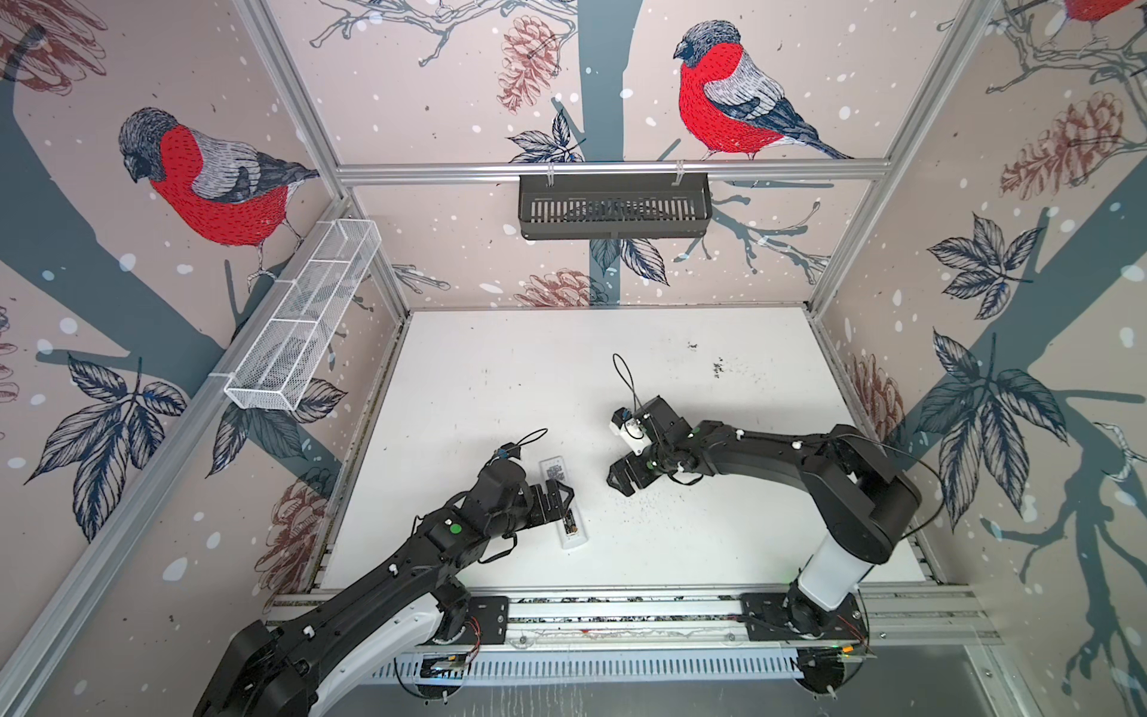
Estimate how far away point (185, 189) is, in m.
0.635
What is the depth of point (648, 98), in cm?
88.6
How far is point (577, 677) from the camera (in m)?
0.700
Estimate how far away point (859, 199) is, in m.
1.024
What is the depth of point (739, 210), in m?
1.063
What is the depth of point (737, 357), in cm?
112.2
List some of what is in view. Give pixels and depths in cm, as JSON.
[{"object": "black hanging wire basket", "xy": [549, 205], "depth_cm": 97.9}, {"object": "horizontal aluminium frame bar", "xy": [842, 171], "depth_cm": 95.9}, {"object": "white mesh wire tray", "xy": [274, 371], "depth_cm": 72.2}, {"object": "aluminium mounting rail", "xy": [937, 618], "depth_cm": 75.0}]
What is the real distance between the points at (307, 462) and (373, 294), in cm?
48.1
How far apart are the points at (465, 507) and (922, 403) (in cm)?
88.8
